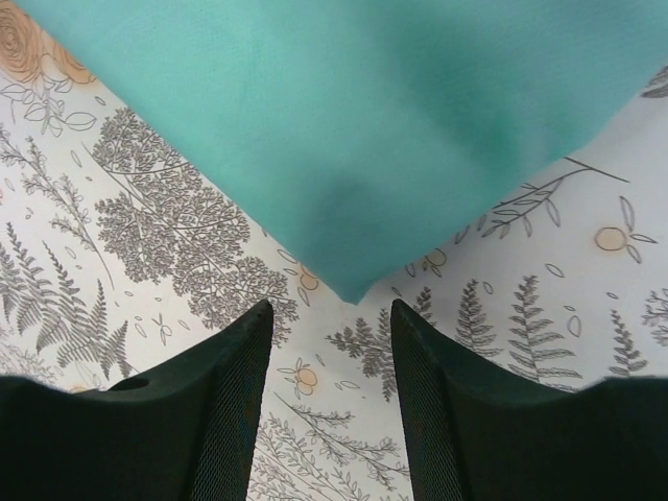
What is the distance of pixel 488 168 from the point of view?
5.06 inches

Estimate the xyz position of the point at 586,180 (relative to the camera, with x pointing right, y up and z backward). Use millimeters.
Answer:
(78, 23, -126)

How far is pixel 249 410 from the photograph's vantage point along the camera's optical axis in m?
0.108

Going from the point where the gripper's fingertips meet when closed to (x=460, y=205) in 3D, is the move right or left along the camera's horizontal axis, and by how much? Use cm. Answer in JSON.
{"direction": "right", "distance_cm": 4.3}

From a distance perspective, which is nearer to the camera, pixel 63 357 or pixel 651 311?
pixel 651 311

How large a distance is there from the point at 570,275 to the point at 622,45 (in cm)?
6.9

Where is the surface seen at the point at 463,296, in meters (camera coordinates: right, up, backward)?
(0.049, -0.016, -0.155)

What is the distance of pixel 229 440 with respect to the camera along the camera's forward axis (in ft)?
0.289

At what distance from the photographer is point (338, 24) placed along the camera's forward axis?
0.401ft

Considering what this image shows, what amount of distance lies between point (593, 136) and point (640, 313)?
6.1cm

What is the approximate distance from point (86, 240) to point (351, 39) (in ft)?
0.606

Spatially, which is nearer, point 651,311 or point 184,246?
point 651,311

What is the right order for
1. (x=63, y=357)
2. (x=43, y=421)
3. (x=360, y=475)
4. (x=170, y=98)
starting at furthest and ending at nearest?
(x=63, y=357) > (x=360, y=475) > (x=170, y=98) > (x=43, y=421)

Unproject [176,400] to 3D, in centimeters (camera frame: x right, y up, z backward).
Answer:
(-2.4, -2.2, -6.2)

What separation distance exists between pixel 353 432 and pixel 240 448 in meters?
0.118

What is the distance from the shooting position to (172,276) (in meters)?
0.210

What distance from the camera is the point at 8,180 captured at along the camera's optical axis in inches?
9.09

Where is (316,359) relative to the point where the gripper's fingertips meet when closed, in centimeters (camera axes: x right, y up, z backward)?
(-0.7, -3.0, -4.5)

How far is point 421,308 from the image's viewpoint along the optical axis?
6.45 inches

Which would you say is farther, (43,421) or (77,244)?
(77,244)

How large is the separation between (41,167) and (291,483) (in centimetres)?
22.4

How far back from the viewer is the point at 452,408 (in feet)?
0.227

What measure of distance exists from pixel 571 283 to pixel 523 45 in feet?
0.256

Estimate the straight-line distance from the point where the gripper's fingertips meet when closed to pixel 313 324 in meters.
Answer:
0.040

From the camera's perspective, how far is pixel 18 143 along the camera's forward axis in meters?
0.217

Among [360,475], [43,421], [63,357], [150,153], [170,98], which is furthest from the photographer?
[63,357]

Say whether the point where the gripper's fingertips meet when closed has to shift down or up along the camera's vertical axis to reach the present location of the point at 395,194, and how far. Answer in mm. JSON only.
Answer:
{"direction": "up", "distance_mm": 40}
